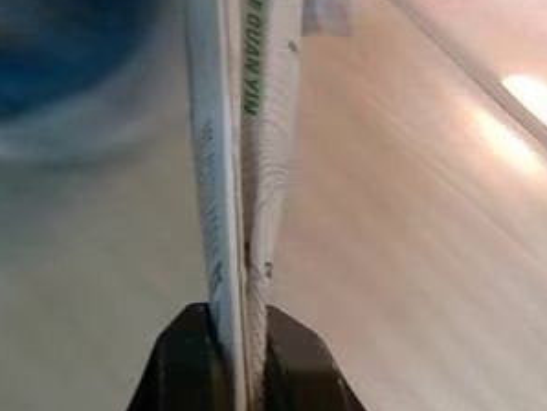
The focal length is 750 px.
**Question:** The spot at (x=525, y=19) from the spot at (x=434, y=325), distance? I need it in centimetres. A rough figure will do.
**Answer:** Roughly 35 cm.

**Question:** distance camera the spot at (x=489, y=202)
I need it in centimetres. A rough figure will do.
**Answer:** It's about 79 cm away.

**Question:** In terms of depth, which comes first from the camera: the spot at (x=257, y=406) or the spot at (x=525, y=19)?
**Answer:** The spot at (x=257, y=406), I think.

